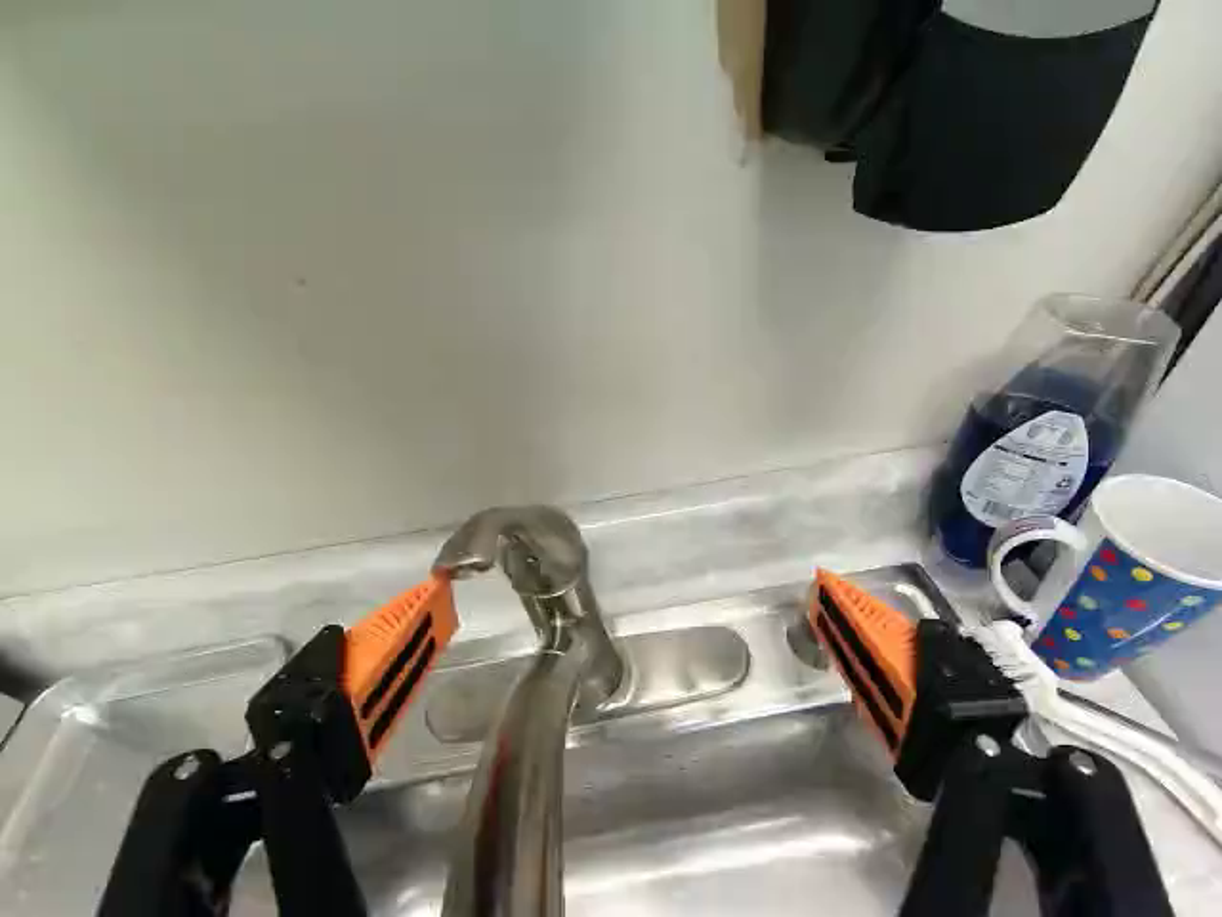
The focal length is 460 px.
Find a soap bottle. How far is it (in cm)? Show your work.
Position in the image: (1037, 440)
Endpoints: (966, 566), (1117, 300)
Span in pixels = sqrt((1117 - 966)^2 + (566 - 300)^2) = 306 px
Real span ≈ 21.1 cm
Distance = focal length * real span / span in pixels = 460 * 21.1 / 306 = 31.7 cm
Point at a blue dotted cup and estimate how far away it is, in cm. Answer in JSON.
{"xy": [1138, 572], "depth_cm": 25.3}
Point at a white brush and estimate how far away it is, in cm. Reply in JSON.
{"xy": [1003, 640], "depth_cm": 31.3}
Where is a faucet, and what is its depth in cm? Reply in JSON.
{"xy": [506, 864], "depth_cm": 13.2}
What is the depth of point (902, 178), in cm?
16.5
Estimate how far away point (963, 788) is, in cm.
9.4
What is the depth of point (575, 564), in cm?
25.8
